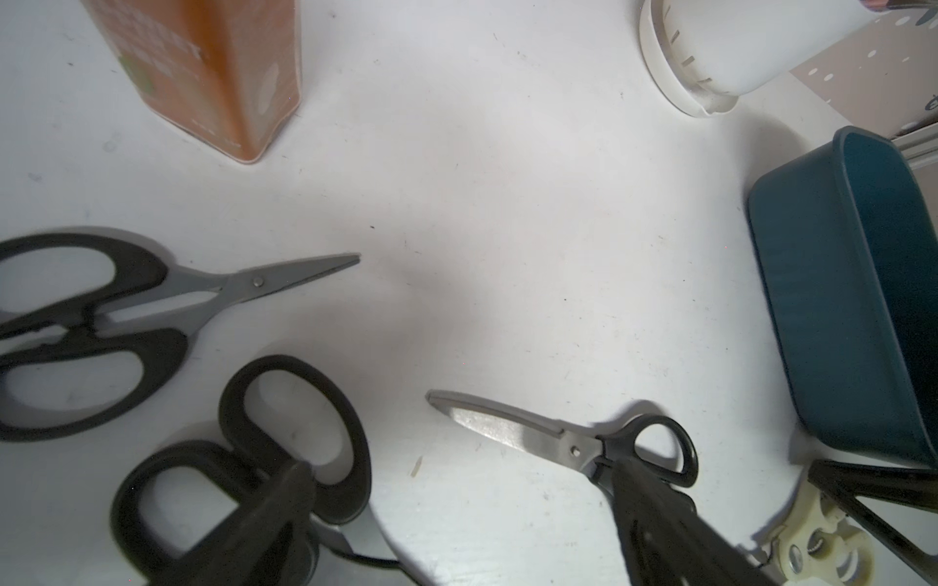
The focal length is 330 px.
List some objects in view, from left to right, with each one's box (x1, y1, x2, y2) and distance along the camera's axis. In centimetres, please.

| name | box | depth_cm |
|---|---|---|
| black handled scissors | [0, 233, 360, 441] | 11.3 |
| orange carton | [83, 0, 300, 163] | 9.3 |
| black handled scissors | [110, 355, 411, 584] | 11.3 |
| black handled scissors | [426, 390, 699, 500] | 17.6 |
| cream plastic part | [639, 0, 738, 118] | 26.7 |
| white plastic container | [640, 0, 877, 117] | 24.4 |

